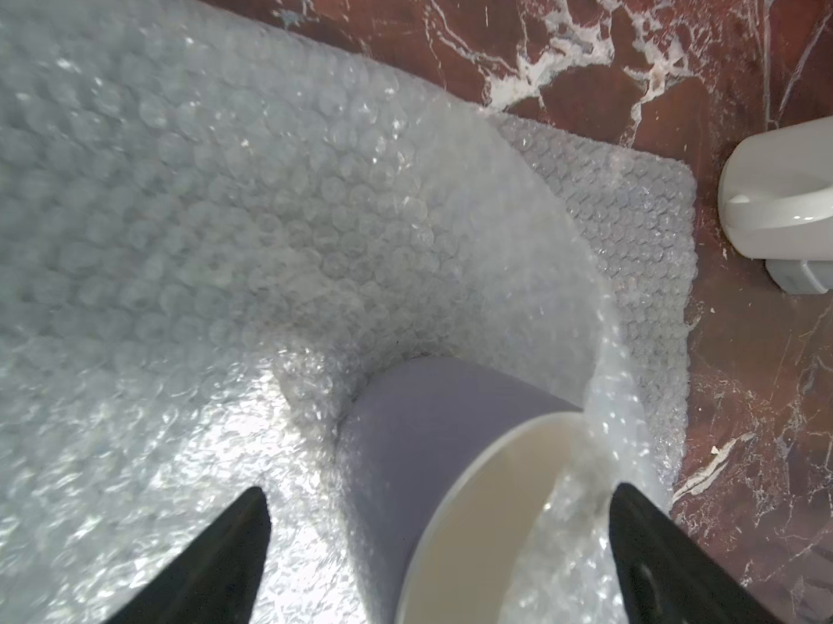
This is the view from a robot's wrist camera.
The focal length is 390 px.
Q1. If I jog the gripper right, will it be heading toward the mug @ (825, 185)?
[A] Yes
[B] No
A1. A

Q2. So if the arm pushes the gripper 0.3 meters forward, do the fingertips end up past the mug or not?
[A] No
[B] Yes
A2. B

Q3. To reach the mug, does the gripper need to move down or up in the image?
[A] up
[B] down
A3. A

